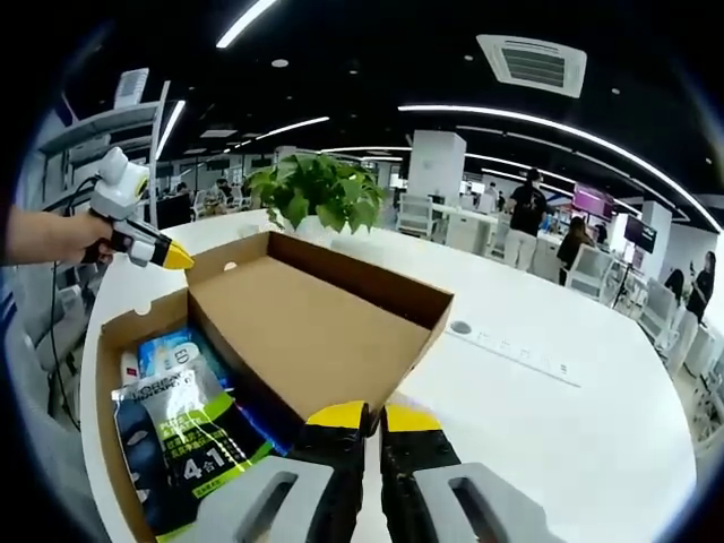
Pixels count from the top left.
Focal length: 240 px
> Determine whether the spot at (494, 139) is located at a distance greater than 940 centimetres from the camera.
No.
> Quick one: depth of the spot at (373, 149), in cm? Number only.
536.5
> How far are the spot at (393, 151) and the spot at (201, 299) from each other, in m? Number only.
6.229
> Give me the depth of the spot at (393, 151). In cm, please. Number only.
529.7
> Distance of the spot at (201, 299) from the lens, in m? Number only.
0.239
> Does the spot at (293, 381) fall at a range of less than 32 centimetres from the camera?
Yes.
